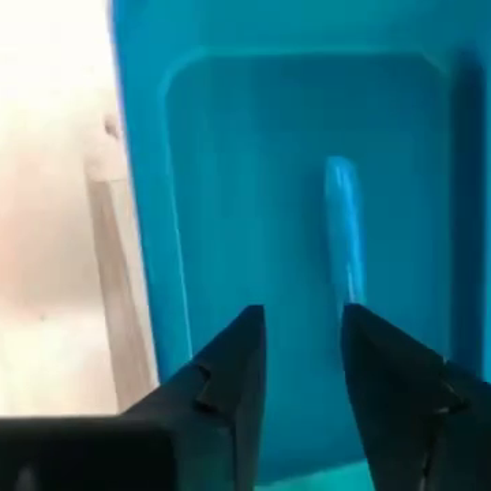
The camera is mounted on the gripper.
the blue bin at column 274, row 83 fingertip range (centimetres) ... 9.2
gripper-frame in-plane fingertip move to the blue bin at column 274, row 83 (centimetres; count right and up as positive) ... (-0.7, 5.4)
